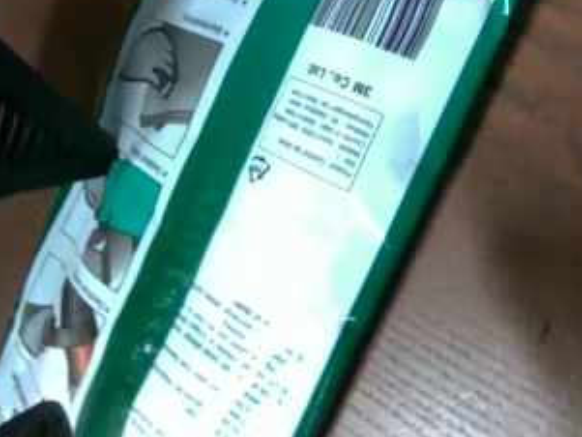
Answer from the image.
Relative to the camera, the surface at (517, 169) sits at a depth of 16.0 centimetres.
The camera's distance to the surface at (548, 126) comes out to 15.7 centimetres.
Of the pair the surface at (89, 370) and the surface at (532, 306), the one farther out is the surface at (89, 370).
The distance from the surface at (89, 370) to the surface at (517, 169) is 15.6 centimetres.
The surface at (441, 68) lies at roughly 16.7 centimetres from the camera.
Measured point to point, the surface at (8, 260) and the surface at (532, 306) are 21.3 centimetres apart.
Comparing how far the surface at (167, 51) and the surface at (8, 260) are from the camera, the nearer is the surface at (167, 51).
